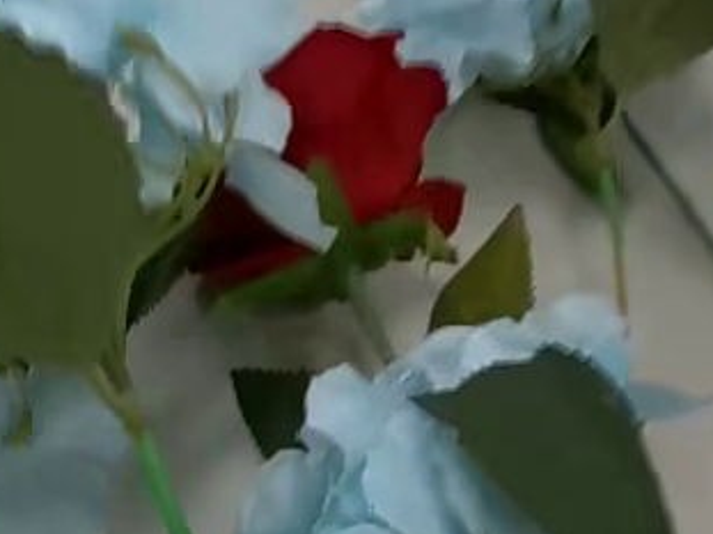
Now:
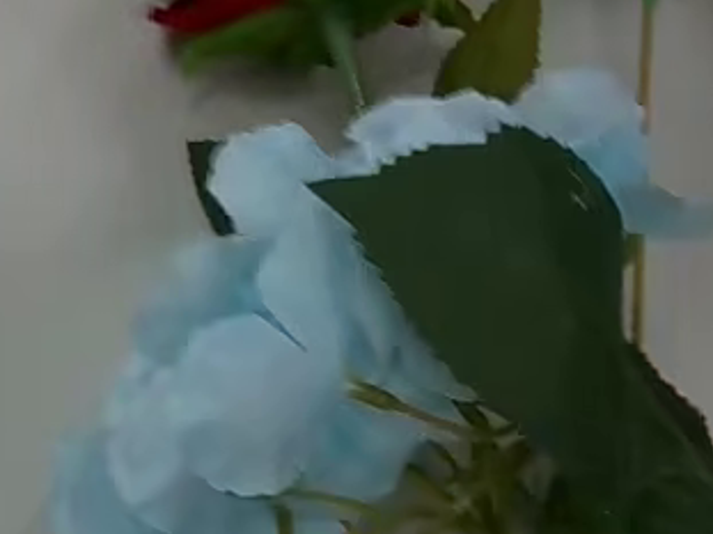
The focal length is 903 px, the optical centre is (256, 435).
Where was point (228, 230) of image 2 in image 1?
[267, 447]
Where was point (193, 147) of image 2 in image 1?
[238, 377]
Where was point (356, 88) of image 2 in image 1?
[365, 319]
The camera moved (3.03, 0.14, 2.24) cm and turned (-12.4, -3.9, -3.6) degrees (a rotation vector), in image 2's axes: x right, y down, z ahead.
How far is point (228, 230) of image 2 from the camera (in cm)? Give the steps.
Same point in image 1: (267, 447)
Lens distortion: small
With the camera's turn undone = (267, 447) rotated by (12.4, 3.9, 3.6) degrees = (335, 251)
Shift in x = 335 - 228 = 107 px
Pixels from centre = 335 - 256 = 79 px
Depth = (focal length × move right - pixels from centre × move ahead) / shift = (903 × 3.03 - 79 × 2.24) / 107 = (2736.09 - 176.96) / 107 = 2559.13 / 107 = 23.9 cm
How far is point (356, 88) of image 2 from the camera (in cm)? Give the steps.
Same point in image 1: (365, 319)
Lens distortion: small
With the camera's turn undone = (365, 319) rotated by (12.4, 3.9, 3.6) degrees = (450, 119)
Shift in x = 450 - 356 = 94 px
Pixels from centre = 450 - 256 = 194 px
Depth = (focal length × move right - pixels from centre × move ahead) / shift = (903 × 3.03 - 194 × 2.24) / 94 = (2736.09 - 434.56) / 94 = 2301.53 / 94 = 24.5 cm
